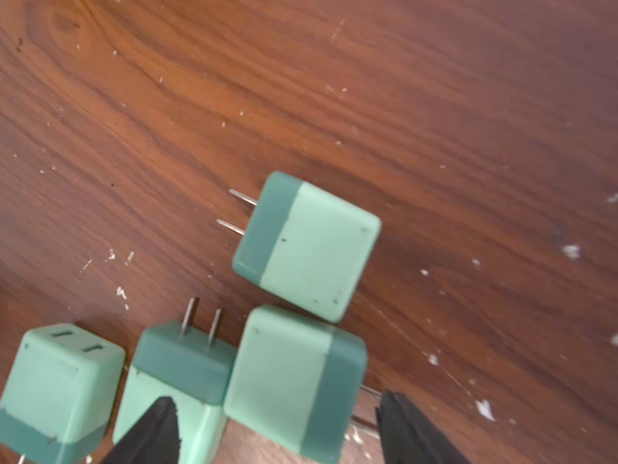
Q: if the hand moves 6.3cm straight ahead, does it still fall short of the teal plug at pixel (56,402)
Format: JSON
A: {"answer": false}
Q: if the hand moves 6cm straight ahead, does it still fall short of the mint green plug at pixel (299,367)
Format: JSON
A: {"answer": false}
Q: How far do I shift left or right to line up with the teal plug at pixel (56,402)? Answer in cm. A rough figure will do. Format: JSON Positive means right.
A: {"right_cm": -9}
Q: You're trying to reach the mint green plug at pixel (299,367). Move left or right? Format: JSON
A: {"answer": "right"}
